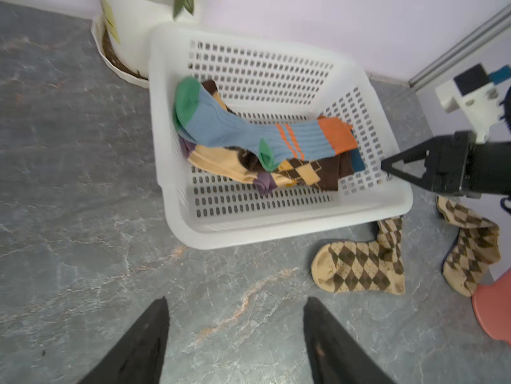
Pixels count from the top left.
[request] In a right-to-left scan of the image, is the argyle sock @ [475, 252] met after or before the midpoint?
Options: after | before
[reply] before
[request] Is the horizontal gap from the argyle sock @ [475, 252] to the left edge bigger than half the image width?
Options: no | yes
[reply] yes
